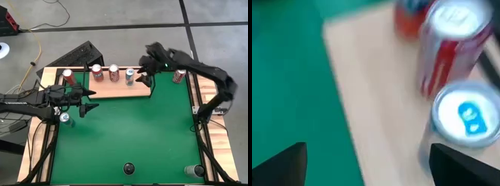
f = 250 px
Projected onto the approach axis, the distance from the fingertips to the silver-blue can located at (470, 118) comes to 76 mm.
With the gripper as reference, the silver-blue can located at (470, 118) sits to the right.
